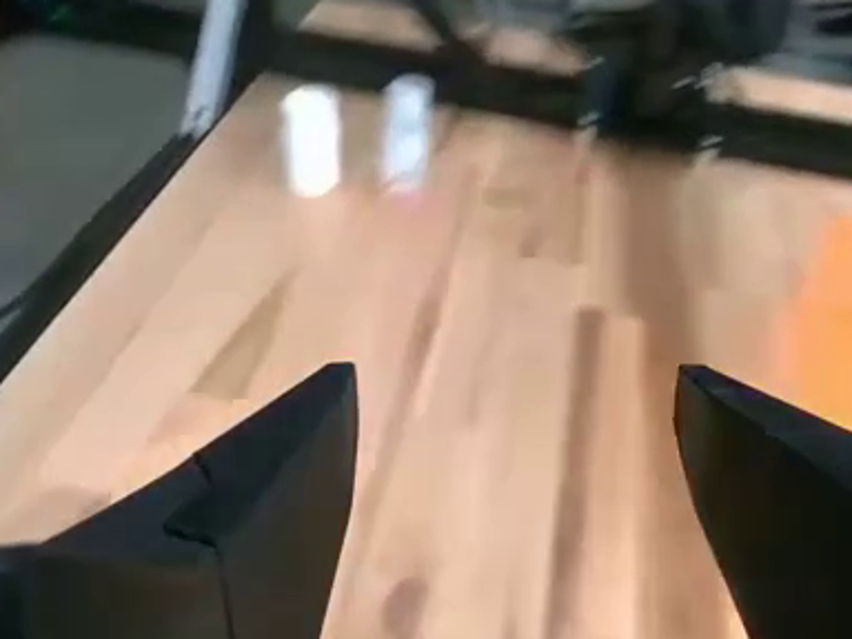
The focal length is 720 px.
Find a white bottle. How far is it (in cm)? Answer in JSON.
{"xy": [409, 89], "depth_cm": 56.2}
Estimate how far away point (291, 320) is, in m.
0.46
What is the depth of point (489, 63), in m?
0.67
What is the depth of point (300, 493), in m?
0.08
